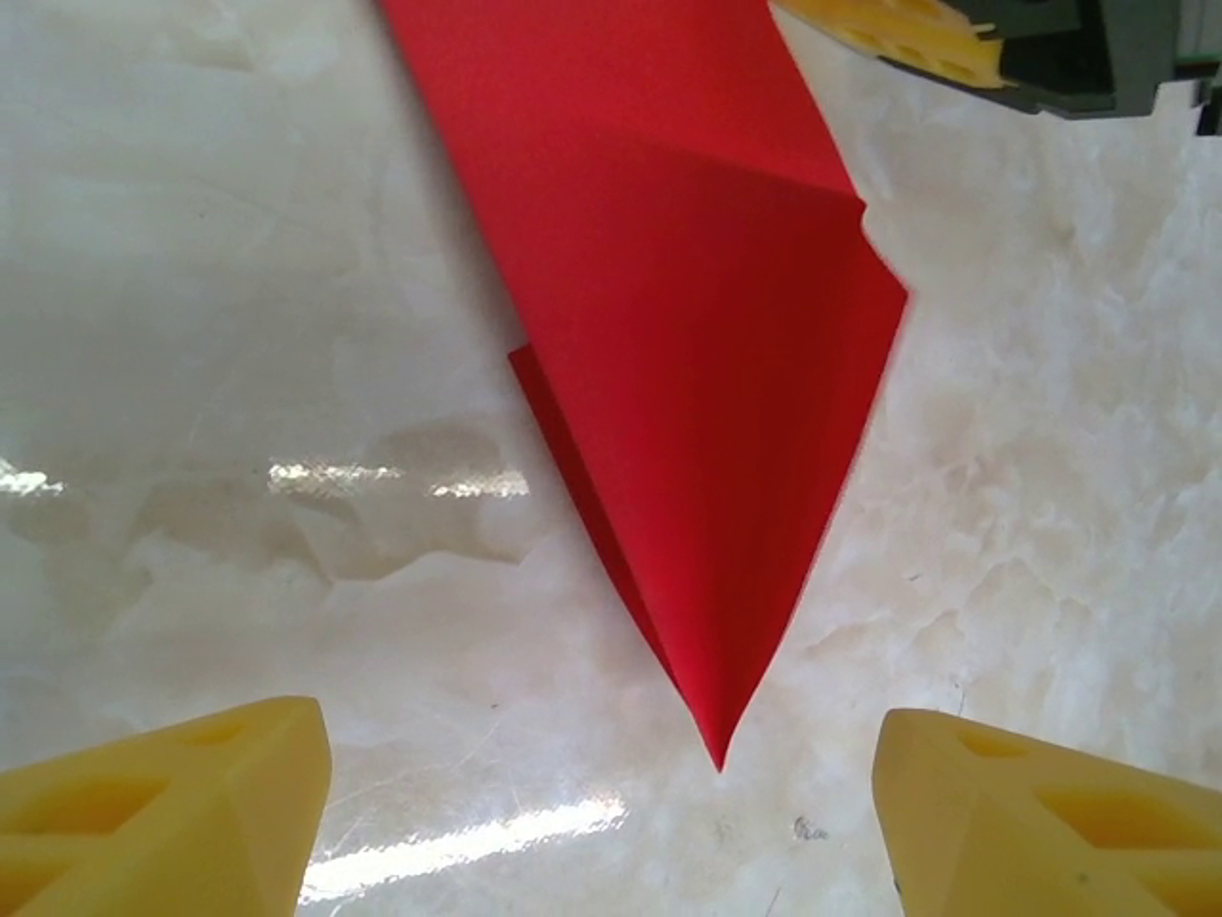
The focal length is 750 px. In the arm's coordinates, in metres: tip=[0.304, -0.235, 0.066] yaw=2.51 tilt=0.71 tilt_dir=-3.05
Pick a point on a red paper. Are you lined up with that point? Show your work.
Red paper: pixel (669, 209)
Spot straight below the gripper: (451, 650)
Gap right in the image ~ 0.046 m
Gap up in the image ~ 0.087 m
Image right, in the arm's axes = (cos(yaw), sin(yaw)) = (cos(2.51), sin(2.51)) = (-0.807, 0.590)
Image up, in the arm's axes = (-sin(yaw), cos(yaw)) = (-0.590, -0.807)
Move = gap right * image right + gap up * image up = 0.046 * (-0.807, 0.590) + 0.087 * (-0.590, -0.807) = (-0.088, -0.043) m
New position = tip + move = (0.304, -0.235) + (-0.088, -0.043) = (0.216, -0.278) m
Distance to move = sqrt((-0.088)**2 + (-0.043)**2) = 0.098 m
Lined up (within 0.02 m)? 0.098 >= 0.02, so no
